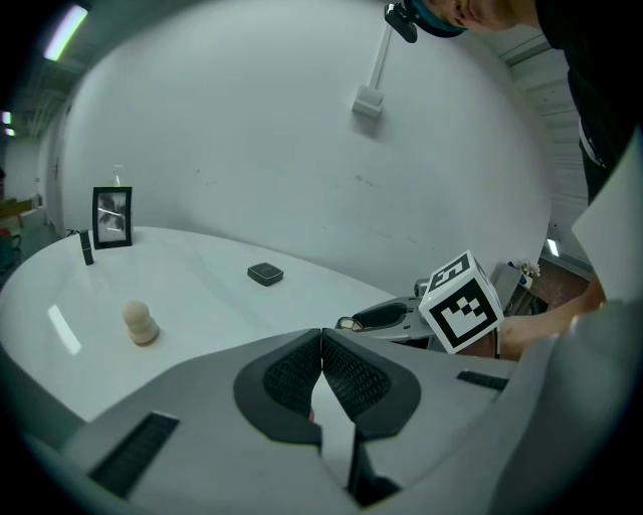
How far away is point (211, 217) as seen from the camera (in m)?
0.482

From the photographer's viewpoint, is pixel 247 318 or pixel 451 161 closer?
pixel 247 318

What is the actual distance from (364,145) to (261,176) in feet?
1.159

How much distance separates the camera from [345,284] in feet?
1.484

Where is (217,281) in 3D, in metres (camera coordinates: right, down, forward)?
(-0.220, 0.054, 0.281)

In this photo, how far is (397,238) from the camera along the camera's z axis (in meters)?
0.534

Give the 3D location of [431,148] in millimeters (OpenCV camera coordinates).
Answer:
(410, -401, 425)

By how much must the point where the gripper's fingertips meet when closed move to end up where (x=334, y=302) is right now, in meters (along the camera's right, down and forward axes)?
(0.020, 0.057, 0.238)

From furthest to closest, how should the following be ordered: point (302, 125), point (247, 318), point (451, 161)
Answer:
point (451, 161) → point (302, 125) → point (247, 318)

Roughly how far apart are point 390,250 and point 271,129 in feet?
1.962

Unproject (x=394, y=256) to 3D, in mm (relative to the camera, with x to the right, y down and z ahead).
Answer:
(281, 6, 557)

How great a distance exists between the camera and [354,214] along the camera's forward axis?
502 mm

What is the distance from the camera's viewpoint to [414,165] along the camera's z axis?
448 millimetres

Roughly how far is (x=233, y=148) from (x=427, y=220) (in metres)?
0.754

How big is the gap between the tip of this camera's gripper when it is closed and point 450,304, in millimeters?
113

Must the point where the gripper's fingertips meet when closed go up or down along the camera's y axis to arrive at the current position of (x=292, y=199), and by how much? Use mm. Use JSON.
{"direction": "up", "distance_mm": 237}

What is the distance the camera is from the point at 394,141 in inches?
16.58

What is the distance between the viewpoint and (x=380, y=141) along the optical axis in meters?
0.422

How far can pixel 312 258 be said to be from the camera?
1.788 ft

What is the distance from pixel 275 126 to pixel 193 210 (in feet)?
1.408

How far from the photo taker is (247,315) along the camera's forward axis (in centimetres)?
23.2

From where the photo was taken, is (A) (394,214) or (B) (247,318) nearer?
(B) (247,318)

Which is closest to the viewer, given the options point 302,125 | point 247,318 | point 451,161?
point 247,318

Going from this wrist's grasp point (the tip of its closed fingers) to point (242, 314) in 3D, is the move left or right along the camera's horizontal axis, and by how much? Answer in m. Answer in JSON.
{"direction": "left", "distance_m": 0.142}

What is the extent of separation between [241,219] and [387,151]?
55.6cm

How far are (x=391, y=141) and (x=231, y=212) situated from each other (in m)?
0.609

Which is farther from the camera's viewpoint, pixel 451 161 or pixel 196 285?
pixel 451 161
